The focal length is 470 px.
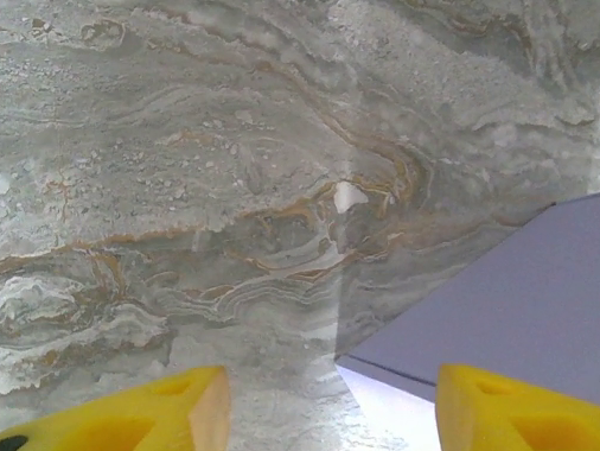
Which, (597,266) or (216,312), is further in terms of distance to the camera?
(216,312)

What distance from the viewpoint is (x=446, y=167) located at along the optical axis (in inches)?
11.91

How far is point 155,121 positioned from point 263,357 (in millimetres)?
138

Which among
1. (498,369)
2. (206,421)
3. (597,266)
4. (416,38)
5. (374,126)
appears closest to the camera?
(206,421)

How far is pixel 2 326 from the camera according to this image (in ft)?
0.711

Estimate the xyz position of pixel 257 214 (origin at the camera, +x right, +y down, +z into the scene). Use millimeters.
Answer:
(-23, -6, 260)

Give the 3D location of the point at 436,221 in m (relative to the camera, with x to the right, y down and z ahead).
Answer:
(0.088, -0.003, 0.294)

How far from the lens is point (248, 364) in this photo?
247mm

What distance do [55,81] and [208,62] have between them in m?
0.078

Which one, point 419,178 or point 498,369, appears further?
point 419,178

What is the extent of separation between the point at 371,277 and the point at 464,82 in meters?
0.155

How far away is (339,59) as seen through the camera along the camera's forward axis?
0.290 metres

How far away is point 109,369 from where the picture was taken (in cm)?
22.7

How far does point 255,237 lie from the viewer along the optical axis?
0.845ft

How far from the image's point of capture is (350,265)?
27.2cm

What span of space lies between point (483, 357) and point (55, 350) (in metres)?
0.190

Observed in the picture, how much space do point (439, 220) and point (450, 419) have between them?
22.4cm

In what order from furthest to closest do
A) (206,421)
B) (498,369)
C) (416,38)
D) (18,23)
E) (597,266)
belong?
(416,38) → (18,23) → (597,266) → (498,369) → (206,421)

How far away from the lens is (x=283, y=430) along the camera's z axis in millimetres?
247

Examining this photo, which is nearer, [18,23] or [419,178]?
[18,23]

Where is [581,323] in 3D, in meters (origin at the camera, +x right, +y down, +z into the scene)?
(0.104, 0.036, 0.166)

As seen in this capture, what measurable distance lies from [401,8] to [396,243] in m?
0.162

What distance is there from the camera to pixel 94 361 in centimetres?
22.5
